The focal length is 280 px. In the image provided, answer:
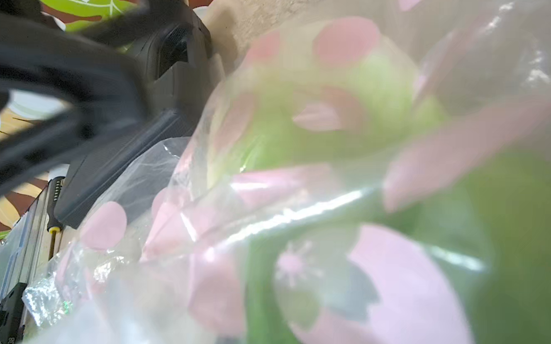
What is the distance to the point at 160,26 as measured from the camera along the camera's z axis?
3.96 inches

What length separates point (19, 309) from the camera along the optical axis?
1.150ft

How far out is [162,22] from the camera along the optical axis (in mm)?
100

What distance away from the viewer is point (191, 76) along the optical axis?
239 millimetres

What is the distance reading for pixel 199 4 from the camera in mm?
479

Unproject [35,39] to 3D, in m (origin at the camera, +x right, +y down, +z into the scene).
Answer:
(-0.042, -0.021, 0.043)

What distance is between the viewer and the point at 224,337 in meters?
0.123

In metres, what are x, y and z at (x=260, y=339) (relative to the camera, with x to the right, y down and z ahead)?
(-0.006, 0.052, 0.099)

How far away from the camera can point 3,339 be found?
1.068 feet

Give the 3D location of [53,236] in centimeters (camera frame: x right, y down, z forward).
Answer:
(-31.4, 8.4, 37.5)

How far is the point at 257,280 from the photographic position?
0.387 ft

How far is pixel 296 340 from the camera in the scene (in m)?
0.094
